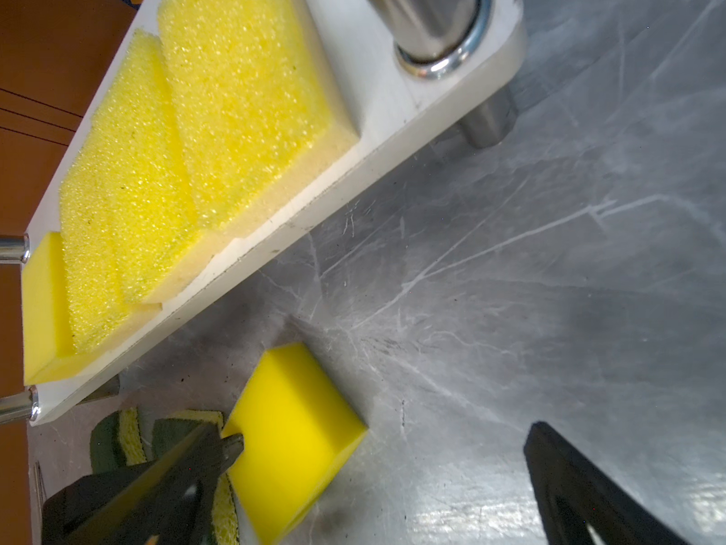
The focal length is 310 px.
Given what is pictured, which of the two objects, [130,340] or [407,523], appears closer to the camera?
[407,523]

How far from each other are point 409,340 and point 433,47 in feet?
0.409

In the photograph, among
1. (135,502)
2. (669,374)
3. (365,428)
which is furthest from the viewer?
(365,428)

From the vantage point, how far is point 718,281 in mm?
100

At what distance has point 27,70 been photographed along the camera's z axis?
16.26 inches

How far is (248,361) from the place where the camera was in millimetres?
241

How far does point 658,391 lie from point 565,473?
0.223 ft

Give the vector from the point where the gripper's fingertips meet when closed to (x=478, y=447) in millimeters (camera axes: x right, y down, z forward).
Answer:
(51, 30, 49)

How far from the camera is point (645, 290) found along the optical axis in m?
0.111

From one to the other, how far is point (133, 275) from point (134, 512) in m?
0.119

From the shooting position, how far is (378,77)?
10.3 cm

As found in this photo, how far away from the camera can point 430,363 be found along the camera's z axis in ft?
0.520

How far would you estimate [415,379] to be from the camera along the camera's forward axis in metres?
0.163

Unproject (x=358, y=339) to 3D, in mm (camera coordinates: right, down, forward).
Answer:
(-2, 37, 184)

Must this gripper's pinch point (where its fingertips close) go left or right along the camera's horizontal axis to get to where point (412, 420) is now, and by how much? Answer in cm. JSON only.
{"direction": "right", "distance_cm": 2.3}

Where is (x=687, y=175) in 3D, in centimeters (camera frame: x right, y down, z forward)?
(11.8, -3.3, 10.4)

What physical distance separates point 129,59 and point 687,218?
0.258 meters

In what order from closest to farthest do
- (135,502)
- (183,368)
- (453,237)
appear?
(135,502) → (453,237) → (183,368)

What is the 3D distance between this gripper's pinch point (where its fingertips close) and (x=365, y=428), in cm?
9.1

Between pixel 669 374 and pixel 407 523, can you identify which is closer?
pixel 669 374

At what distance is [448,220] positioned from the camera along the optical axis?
6.07 inches

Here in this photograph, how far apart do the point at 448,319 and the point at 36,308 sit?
284 mm

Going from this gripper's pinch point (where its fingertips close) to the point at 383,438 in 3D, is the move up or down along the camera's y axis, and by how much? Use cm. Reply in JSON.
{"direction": "down", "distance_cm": 3.9}

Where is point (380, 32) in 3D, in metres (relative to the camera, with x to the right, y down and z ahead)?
(0.006, -0.077, 0.103)

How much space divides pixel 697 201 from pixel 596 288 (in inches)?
1.66

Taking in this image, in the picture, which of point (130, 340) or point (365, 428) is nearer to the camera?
point (365, 428)

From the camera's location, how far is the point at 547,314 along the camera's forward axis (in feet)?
0.423
